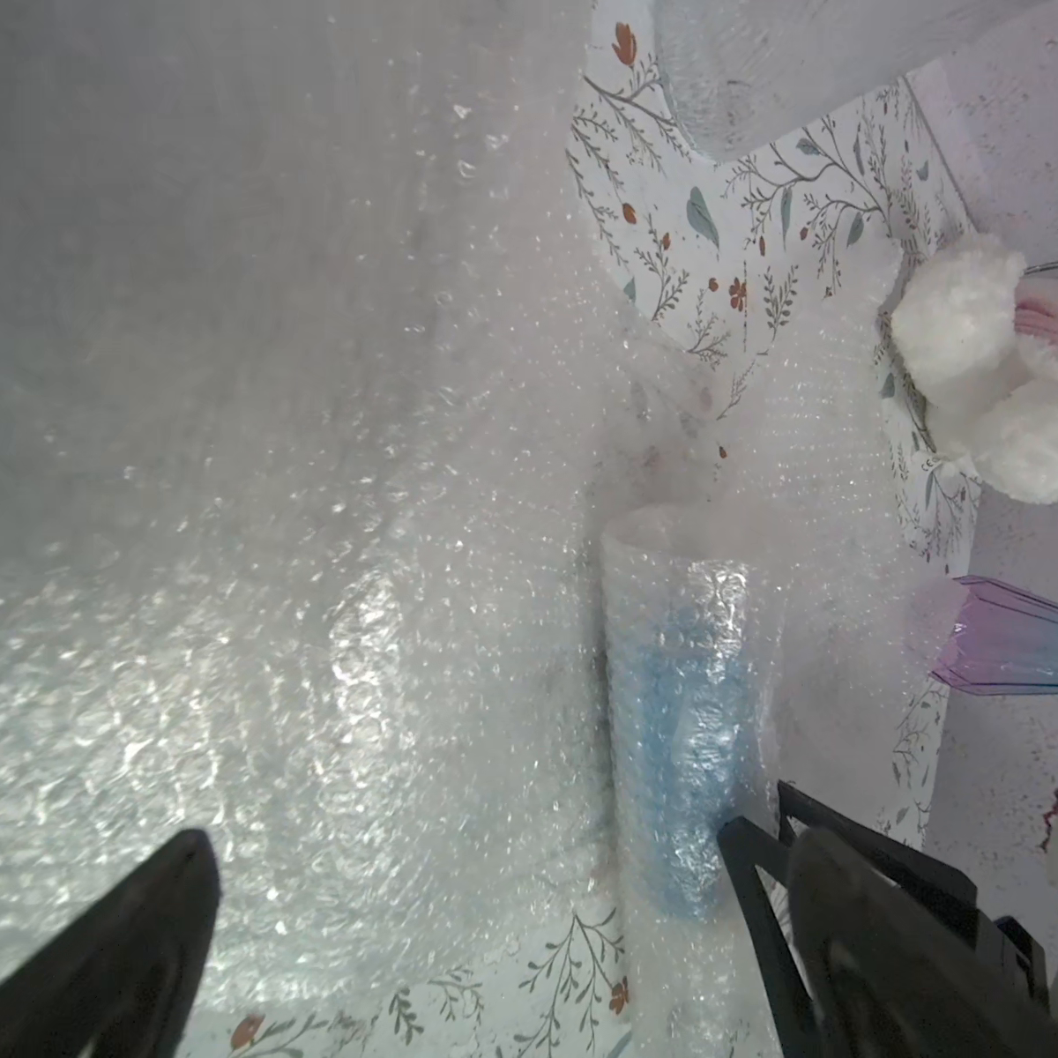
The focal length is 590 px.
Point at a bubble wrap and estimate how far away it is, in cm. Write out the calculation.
Location: (689, 604)
Edge pixels: (615, 784), (765, 777)
Size in pixels = √((765 - 615)² + (784 - 777)²) = 150 px
Real size ≈ 6.0 cm
Depth = focal length · real size / size in pixels = 590 · 6.0 / 150 = 23.6 cm
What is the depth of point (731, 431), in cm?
31.2
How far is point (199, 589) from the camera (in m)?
0.163
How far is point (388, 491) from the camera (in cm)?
19.5
